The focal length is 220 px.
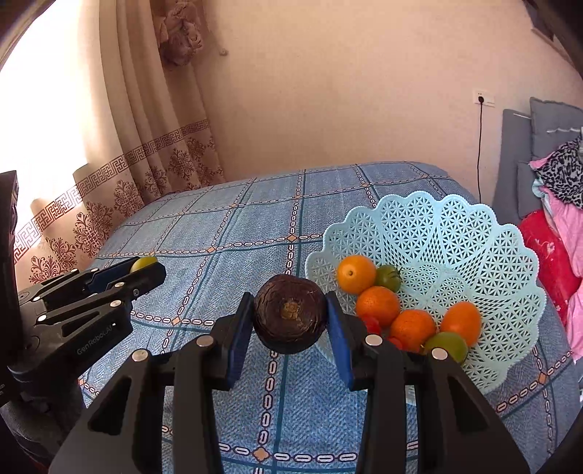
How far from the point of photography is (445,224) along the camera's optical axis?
21.0cm

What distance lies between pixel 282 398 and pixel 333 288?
0.348 feet

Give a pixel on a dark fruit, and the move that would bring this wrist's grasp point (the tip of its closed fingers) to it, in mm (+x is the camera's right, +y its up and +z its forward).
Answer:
(290, 314), offset (0, 0, -23)

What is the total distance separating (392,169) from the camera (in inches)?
16.99

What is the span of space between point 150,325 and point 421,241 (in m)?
0.34

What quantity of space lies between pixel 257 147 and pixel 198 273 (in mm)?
981

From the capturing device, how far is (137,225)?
46.6 centimetres

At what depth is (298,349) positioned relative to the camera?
0.343 feet

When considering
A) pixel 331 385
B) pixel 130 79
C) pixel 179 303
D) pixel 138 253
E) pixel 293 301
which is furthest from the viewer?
pixel 130 79

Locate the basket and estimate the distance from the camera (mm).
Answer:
(456,233), 200 mm

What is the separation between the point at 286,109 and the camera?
974 millimetres

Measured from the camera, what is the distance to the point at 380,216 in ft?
0.78

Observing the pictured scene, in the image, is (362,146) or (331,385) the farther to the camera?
(362,146)

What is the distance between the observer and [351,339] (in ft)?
0.26

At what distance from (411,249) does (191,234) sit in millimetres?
348

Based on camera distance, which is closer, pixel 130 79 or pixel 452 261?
pixel 452 261

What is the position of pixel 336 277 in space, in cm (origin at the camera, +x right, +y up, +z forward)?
(4.4, -3.3, 20.2)

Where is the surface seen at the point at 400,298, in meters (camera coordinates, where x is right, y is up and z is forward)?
(0.108, -0.056, 0.193)

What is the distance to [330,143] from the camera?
3.457ft
